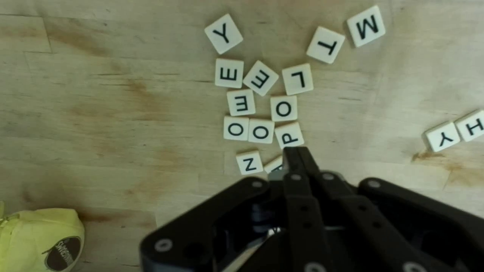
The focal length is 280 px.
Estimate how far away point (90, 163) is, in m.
0.24
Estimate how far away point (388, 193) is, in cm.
11.2
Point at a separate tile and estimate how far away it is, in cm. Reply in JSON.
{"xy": [261, 78], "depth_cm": 18.9}
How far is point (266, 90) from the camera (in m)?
0.19
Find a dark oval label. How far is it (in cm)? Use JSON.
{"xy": [62, 254], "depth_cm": 24.0}
